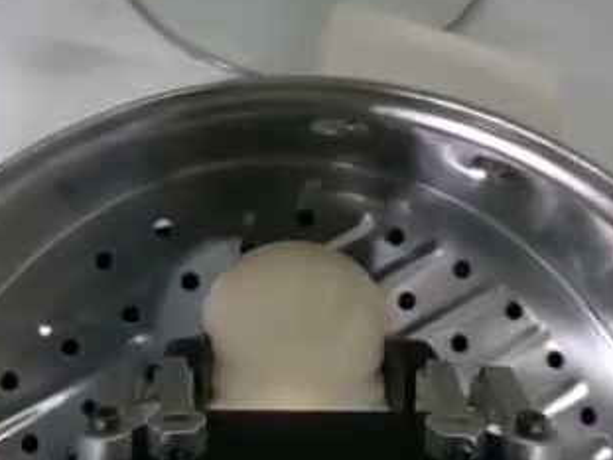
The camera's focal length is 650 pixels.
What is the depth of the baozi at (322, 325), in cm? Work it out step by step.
Real size ≈ 6.4 cm
Endpoints: (204, 325), (387, 325)
Apparent size = 387 − 204 = 183 px
Depth = focal length × real size / apparent size = 650 × 6.4 / 183 = 22.7 cm
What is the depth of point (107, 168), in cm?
23.5
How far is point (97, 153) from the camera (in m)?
0.227
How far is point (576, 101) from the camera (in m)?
0.409
